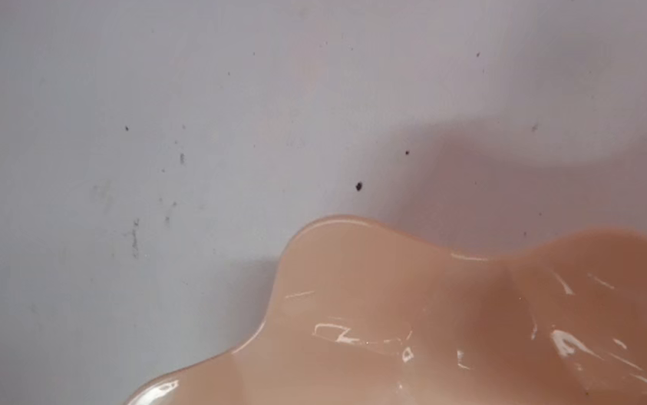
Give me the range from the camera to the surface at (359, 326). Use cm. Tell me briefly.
The camera is separated from the surface at (359, 326) by 18.1 cm.
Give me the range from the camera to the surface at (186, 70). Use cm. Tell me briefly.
The camera is separated from the surface at (186, 70) by 33.6 cm.
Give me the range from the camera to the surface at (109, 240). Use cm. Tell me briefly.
The camera is separated from the surface at (109, 240) by 32.9 cm.
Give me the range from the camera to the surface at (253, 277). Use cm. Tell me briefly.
The camera is separated from the surface at (253, 277) by 26.6 cm.
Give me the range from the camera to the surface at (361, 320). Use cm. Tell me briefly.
The camera is separated from the surface at (361, 320) by 18.0 cm.
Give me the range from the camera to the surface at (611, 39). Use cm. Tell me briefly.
The camera is separated from the surface at (611, 39) by 20.6 cm.
